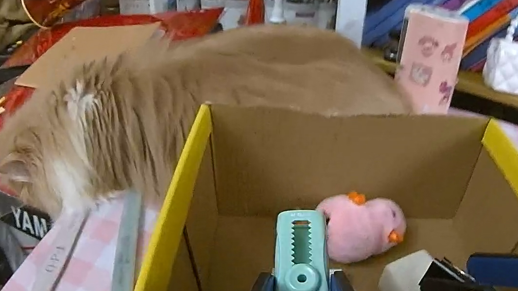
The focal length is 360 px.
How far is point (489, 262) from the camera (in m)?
0.186
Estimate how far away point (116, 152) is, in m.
0.328
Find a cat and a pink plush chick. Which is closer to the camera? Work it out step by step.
Cat: pixel (105, 132), depth: about 31.7 cm
Pink plush chick: pixel (361, 229), depth: about 27.6 cm
Comparison: 27.6 < 31.7
Answer: pink plush chick
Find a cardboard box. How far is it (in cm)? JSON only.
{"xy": [248, 165], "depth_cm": 29.6}
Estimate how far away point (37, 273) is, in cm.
26.2
